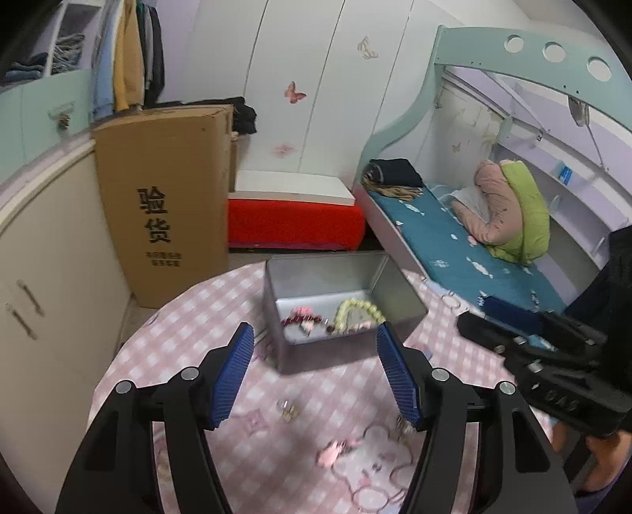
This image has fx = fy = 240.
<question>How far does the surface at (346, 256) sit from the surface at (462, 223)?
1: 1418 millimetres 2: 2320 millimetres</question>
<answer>1: 1418 millimetres</answer>
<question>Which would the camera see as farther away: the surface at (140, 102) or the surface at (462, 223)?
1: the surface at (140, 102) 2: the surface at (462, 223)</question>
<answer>2: the surface at (462, 223)</answer>
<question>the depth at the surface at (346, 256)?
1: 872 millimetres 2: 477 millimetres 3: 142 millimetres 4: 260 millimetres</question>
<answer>4: 260 millimetres</answer>
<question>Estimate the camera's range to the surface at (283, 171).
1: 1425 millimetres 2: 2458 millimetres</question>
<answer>1: 1425 millimetres</answer>
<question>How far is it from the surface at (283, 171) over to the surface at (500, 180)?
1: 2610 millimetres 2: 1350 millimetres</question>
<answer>2: 1350 millimetres</answer>
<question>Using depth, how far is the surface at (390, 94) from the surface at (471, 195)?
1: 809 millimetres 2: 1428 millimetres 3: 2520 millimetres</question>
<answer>1: 809 millimetres</answer>
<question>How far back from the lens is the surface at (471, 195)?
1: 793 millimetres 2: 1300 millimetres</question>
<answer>2: 1300 millimetres</answer>
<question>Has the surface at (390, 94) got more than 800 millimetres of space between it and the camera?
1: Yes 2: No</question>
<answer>1: Yes</answer>
